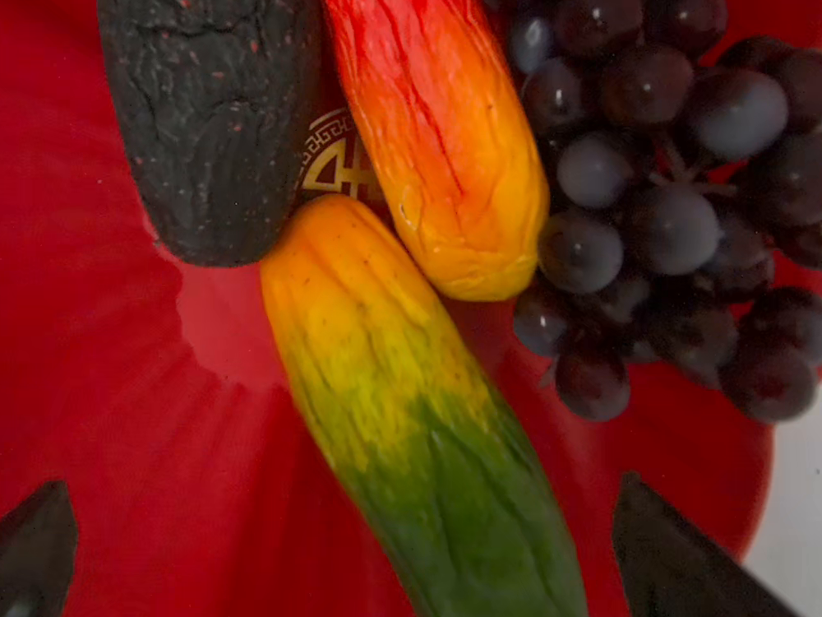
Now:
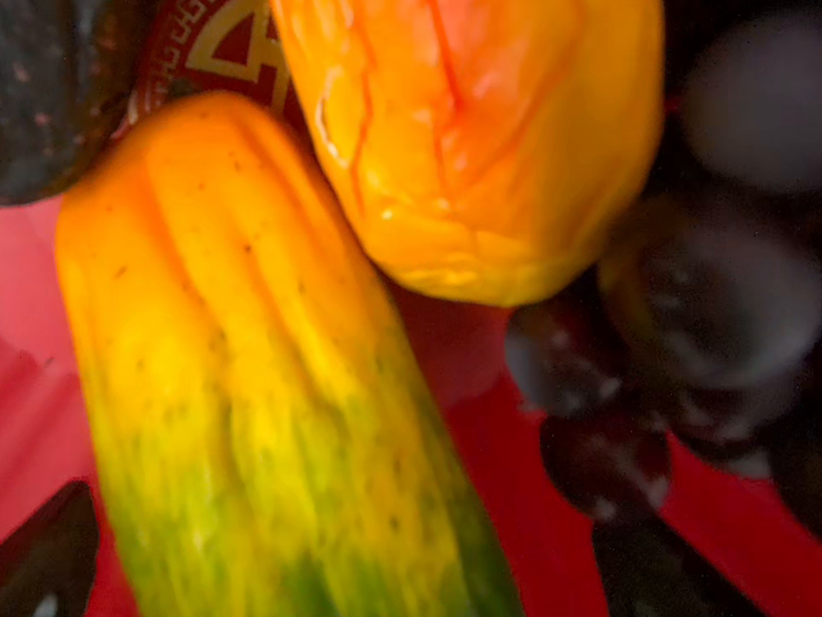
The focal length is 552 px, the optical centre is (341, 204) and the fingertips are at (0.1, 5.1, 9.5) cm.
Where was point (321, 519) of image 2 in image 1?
[424, 374]
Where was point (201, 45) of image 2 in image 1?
[309, 176]
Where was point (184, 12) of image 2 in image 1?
[299, 161]
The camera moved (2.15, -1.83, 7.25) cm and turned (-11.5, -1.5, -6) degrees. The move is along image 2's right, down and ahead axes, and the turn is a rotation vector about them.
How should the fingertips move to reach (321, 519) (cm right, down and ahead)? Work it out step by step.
Match in image 1: (424, 374)
Lens distortion: small
Corrected for the turn = (424, 374) rotated by (11.5, 1.5, 6) degrees = (423, 267)
Parallax in y = 267 − 519 = -252 px
Pixels from centre = 267 − 204 = 63 px
Depth = (focal length × move down − pixels from centre × move ahead) ÷ parallax = (552 × (-1.83) − 63 × 7.25) ÷ (-252) = (-1010.16 − 456.75) ÷ (-252) = -1466.91 ÷ (-252) = 5.8 cm
Right of the camera ≈ -0.2 cm
Down from the camera ≈ 3.1 cm
Offset = (right, down, depth) − fingertips = (-0.2, 3.1, 5.8) − (0.1, 5.1, 9.5) = (-0.3, -2.0, -3.7) cm
Is that point where the fingertips would close? no
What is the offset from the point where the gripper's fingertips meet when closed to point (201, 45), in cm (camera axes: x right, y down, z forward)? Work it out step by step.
Match in image 1: (309, 176)
Lens distortion: small
Corrected for the turn = (309, 176) rotated by (11.5, 1.5, 6) degrees = (332, 60)
Parallax in x = 332 − 201 = 131 px
Pixels from centre = 332 − 341 = -9 px
Depth = (focal length × move right − pixels from centre × move ahead) ÷ parallax = (552 × 2.15 − (-9) × 7.25) ÷ 131 = (1186.8 − (-65.25)) ÷ 131 = 1252.05 ÷ 131 = 9.6 cm
Right of the camera ≈ -2.4 cm
Down from the camera ≈ -2.6 cm
Offset = (right, down, depth) − fingertips = (-2.4, -2.6, 9.6) − (0.1, 5.1, 9.5) = (-2.5, -7.7, 0.1) cm
Is that point where the fingertips would close? no
